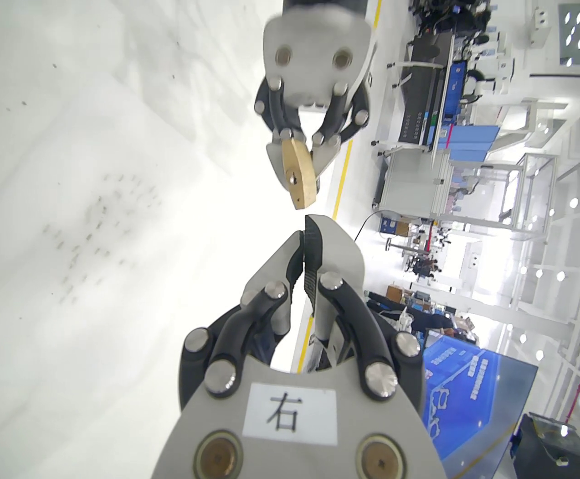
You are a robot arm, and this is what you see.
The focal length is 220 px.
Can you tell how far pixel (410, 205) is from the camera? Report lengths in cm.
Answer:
295.0cm
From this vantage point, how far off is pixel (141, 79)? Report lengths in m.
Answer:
0.209m
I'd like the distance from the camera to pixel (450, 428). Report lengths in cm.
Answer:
165.5cm
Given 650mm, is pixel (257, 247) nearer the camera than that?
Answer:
Yes
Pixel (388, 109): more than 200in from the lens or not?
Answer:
No
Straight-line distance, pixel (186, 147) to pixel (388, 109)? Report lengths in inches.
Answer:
141.1in
